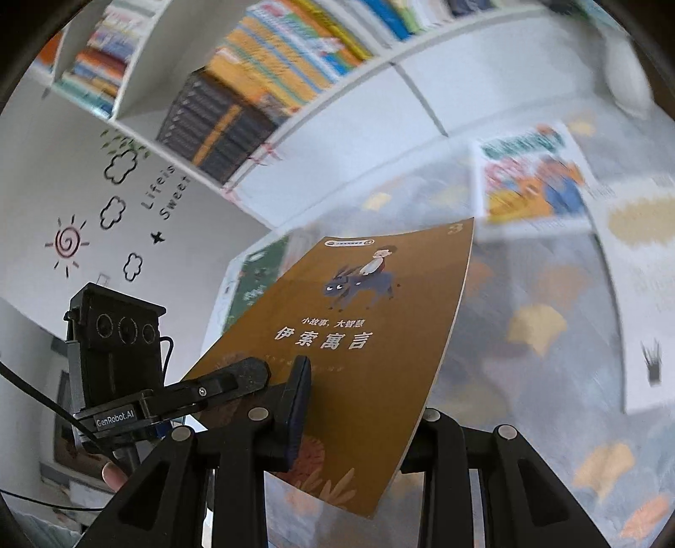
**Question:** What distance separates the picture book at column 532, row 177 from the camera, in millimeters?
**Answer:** 222 mm

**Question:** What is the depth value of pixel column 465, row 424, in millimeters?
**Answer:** 186 mm

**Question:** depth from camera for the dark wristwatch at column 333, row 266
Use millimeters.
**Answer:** I don't see any dark wristwatch in this image.

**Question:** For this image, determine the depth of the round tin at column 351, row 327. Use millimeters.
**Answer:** I don't see a round tin.

